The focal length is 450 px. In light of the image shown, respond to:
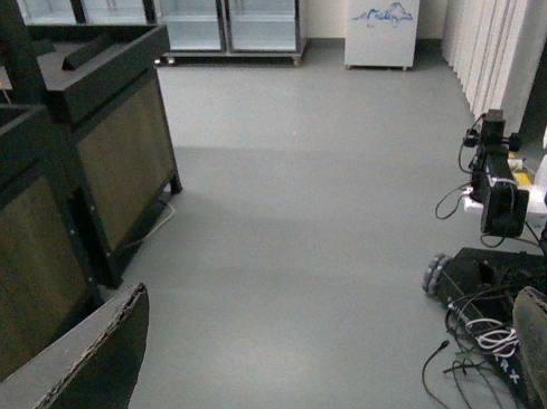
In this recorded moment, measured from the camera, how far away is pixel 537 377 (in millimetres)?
90

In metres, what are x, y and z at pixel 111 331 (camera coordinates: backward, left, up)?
(-0.083, 0.030, -0.023)

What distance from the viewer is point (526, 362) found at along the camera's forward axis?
96 millimetres

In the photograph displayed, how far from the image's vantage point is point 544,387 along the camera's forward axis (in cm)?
8.8

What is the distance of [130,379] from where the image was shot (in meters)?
0.091

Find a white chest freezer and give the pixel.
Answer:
[380, 6]

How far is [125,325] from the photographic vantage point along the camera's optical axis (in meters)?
0.088

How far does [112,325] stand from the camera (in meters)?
0.084

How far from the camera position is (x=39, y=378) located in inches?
2.82

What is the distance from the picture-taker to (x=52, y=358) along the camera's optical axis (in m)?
0.076
